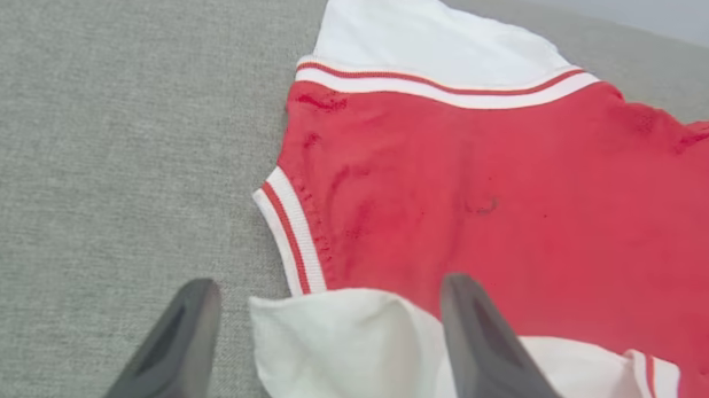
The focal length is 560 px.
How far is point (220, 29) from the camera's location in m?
0.291

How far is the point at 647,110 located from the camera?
304mm

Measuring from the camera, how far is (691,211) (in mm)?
278

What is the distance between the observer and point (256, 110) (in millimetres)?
254

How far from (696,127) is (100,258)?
0.308 m

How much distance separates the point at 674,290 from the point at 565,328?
65 millimetres

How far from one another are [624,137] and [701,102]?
10.5 cm

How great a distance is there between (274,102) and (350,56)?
0.172ft

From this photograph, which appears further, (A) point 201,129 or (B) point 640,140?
(B) point 640,140

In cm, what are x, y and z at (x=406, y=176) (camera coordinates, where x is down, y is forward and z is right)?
(-0.9, 23.7, 2.1)

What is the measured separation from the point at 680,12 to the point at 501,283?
0.554 metres

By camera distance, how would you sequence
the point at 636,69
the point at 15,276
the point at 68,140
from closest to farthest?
the point at 15,276 → the point at 68,140 → the point at 636,69

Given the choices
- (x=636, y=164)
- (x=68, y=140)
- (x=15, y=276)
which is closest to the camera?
(x=15, y=276)

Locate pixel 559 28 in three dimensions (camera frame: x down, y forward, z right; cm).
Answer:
(-11.5, 39.0, 13.8)

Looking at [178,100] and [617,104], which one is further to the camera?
[617,104]

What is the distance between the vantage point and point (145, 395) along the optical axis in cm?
7.3

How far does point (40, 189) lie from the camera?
0.202 metres

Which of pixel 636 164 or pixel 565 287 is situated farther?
pixel 636 164

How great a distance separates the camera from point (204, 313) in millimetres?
93

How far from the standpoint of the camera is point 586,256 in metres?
0.240

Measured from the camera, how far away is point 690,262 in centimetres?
25.5

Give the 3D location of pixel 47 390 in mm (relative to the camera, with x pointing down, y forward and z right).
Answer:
(56, 158, -90)

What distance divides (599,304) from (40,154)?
225 mm
